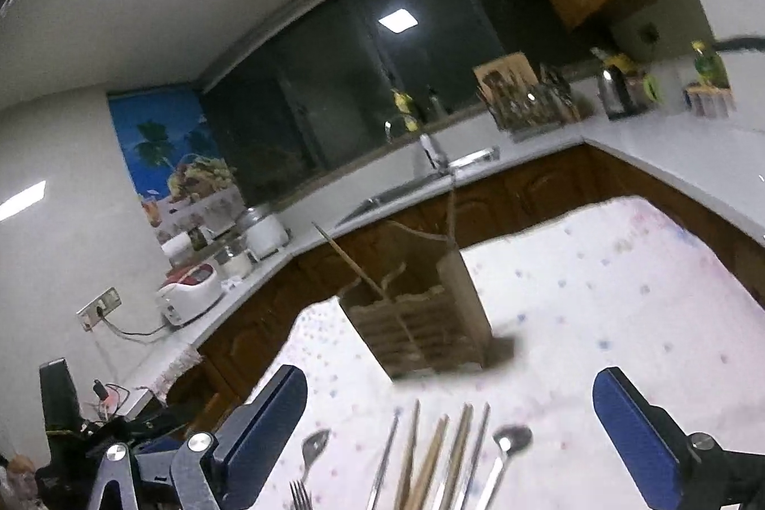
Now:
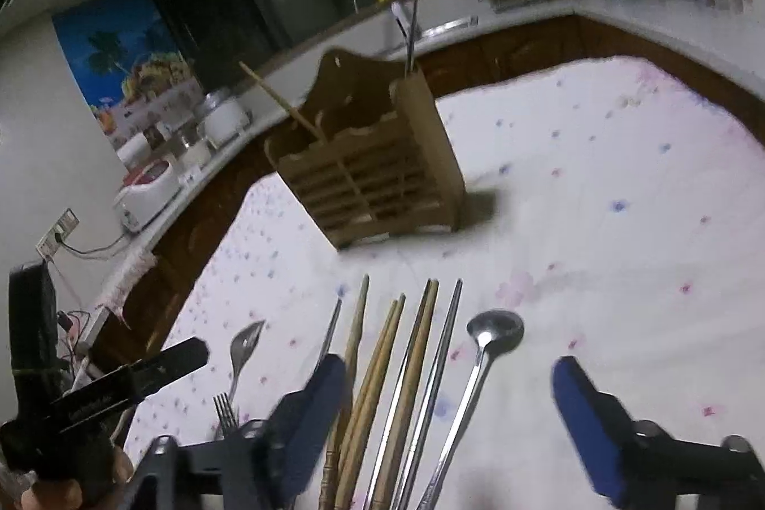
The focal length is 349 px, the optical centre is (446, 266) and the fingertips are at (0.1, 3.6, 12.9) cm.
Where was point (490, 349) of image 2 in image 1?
[509, 451]
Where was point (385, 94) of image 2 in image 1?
[434, 269]
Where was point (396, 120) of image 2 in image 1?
[443, 292]
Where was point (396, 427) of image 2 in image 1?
[444, 503]
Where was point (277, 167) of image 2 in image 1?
[344, 311]
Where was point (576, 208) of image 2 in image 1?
[574, 348]
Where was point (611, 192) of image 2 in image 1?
[601, 333]
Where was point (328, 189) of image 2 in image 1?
[387, 334]
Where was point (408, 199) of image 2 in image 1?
[450, 345]
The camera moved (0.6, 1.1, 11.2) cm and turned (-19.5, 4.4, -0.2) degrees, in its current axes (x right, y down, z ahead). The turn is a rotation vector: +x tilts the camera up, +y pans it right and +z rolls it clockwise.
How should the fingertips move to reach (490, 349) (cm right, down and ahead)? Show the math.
Same point in image 1: (509, 451)
Lens distortion: too large to triangulate
Depth ≈ 21.4 cm
Right of the camera ≈ 2.8 cm
Down from the camera ≈ 5.2 cm
Offset = (right, down, depth) − fingertips = (2.8, 5.2, 21.4) − (0.1, 3.6, 12.9) = (2.7, 1.6, 8.5) cm
If I closed now, would that point be between the fingertips? no
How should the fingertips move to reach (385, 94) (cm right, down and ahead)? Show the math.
Same point in image 1: (434, 269)
Lens distortion: too large to triangulate
Depth ≈ 28.6 cm
Right of the camera ≈ -5.6 cm
Down from the camera ≈ -15.7 cm
Offset = (right, down, depth) − fingertips = (-5.6, -15.7, 28.6) − (0.1, 3.6, 12.9) = (-5.7, -19.3, 15.7) cm
If I closed now, would that point be between the fingertips? no
